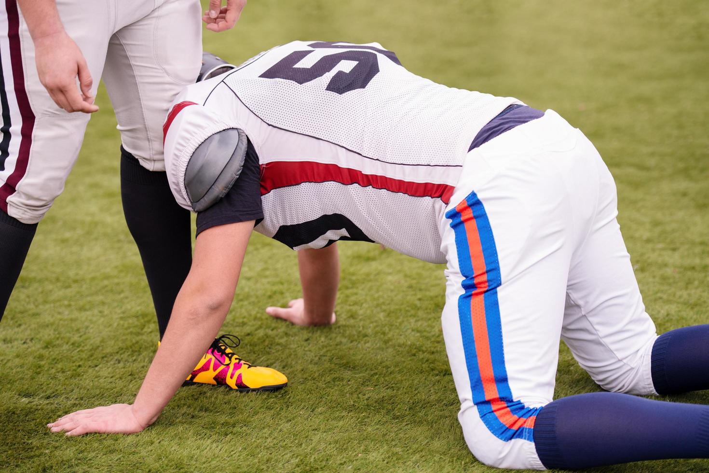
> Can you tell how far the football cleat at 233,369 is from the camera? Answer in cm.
The depth is 215.1 cm.
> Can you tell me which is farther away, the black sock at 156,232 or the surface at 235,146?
I think the black sock at 156,232.
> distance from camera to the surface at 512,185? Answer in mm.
I'd estimate 1792 mm.
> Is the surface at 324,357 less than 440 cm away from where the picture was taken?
Yes
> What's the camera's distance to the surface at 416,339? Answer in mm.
Approximately 2401 mm.
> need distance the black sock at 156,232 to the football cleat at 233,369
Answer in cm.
That's roughly 30.7 cm.
